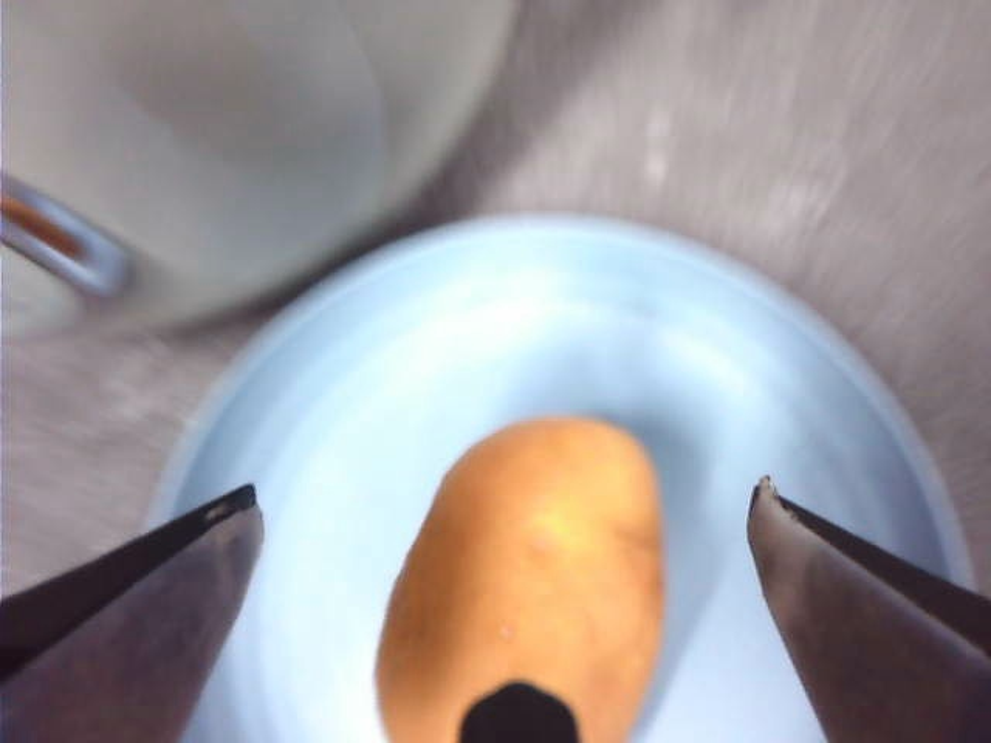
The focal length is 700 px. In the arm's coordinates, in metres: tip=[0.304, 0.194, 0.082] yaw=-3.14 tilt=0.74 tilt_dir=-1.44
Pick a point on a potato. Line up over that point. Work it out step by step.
Potato: at (534, 581)
Going straight down, the gripper lands at: (512, 513)
Offset right in the picture ≈ 0.004 m
Offset up in the picture ≈ -0.013 m
Picture right, in the arm's axes = (cos(yaw), sin(yaw)) = (cos(-3.14), sin(-3.14)) = (-1.000, -0.002)
Picture up, in the arm's axes = (-sin(yaw), cos(yaw)) = (0.002, -1.000)
Move = offset right × picture right + offset up × picture up = 0.004 × (-1.000, -0.002) + (-0.013) × (0.002, -1.000) = (-0.004, 0.013) m
Goal = tip + move = (0.304, 0.194) + (-0.004, 0.013) = (0.300, 0.207) m
Distance to move = √((-0.004)² + 0.013²) = 0.014 m
Lined up before moving (within 0.02 m)? 0.014 < 0.02, so yes
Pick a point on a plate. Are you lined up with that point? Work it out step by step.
Plate: at (312, 449)
Going straight down, the gripper lands at: (512, 513)
Offset right in the picture ≈ -0.065 m
Offset up in the picture ≈ 0.028 m
Picture right, in the arm's axes = (cos(yaw), sin(yaw)) = (cos(-3.14), sin(-3.14)) = (-1.000, -0.002)
Picture up, in the arm's axes = (-sin(yaw), cos(yaw)) = (0.002, -1.000)
Move = offset right × picture right + offset up × picture up = -0.065 × (-1.000, -0.002) + 0.028 × (0.002, -1.000) = (0.065, -0.028) m
Goal = tip + move = (0.304, 0.194) + (0.065, -0.028) = (0.369, 0.166) m
Distance to move = √(0.065² + (-0.028)²) = 0.071 m
Lined up (within 0.02 m)? 0.071 ≥ 0.02, so no
